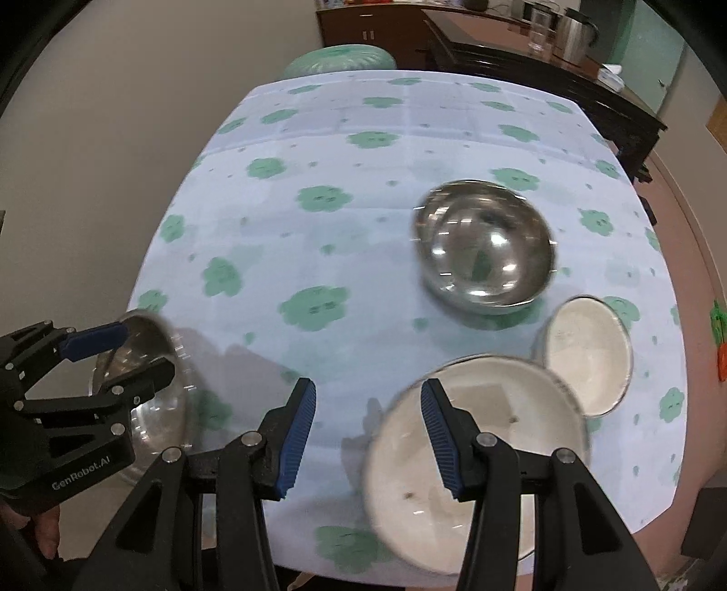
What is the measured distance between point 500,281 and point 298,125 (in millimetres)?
391

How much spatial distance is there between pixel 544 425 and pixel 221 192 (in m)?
0.465

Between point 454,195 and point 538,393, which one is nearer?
point 538,393

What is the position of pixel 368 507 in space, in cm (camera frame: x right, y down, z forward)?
(0.1, 12.1, 14.4)

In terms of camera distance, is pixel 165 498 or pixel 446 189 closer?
pixel 165 498

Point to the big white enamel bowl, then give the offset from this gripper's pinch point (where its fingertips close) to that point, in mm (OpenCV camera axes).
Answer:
(424,470), offset (47, 93, 72)

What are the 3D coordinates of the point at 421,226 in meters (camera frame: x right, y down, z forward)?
(0.046, -0.073, 0.221)

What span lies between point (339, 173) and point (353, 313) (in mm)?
187

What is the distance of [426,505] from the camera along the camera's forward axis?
185 mm

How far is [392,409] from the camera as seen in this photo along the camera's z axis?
16.5cm

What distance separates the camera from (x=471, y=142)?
324 millimetres

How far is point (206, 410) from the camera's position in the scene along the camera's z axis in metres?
0.236

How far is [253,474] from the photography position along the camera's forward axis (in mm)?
62

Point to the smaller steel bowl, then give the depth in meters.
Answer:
(486, 250), 0.228 meters

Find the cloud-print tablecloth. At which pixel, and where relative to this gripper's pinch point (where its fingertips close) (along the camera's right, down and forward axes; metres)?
(364, 227), offset (-0.004, -0.127, 0.156)

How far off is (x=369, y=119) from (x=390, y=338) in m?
0.345

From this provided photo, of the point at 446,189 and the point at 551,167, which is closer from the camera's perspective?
the point at 446,189

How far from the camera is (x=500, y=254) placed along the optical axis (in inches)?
8.83

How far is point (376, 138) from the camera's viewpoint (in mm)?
338

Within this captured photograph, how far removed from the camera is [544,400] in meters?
0.164
